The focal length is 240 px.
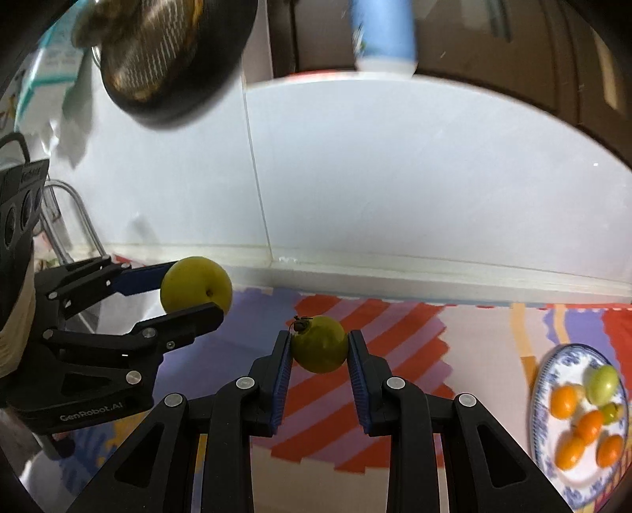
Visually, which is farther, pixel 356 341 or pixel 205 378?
pixel 205 378

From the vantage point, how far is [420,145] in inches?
7.10

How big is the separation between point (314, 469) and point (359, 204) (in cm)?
24.2

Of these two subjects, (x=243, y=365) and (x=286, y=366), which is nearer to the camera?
(x=286, y=366)

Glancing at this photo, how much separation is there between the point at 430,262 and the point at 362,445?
19.9 cm

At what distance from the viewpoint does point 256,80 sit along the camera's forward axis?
18.5 centimetres

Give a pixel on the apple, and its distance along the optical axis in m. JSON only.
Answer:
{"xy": [196, 283], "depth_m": 0.130}

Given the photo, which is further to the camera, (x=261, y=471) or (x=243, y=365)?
(x=243, y=365)

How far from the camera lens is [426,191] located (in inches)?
8.12

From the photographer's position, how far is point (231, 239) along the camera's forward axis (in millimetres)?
294

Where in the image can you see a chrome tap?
(83, 212)

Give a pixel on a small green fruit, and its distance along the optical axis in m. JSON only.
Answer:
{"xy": [319, 344], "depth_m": 0.100}

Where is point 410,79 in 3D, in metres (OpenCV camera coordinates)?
(0.075, -0.160, 0.145)

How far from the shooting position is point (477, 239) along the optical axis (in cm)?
22.1

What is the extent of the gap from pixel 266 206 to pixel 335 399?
0.680 feet

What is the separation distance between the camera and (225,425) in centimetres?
5.6

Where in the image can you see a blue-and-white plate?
[543, 399]

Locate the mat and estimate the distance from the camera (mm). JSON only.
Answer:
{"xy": [421, 357], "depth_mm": 221}

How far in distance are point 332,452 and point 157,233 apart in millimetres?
371

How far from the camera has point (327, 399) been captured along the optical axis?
198mm

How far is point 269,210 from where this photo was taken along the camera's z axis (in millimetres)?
257

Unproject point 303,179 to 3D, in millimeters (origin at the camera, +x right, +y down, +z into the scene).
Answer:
(-15, -90, 227)
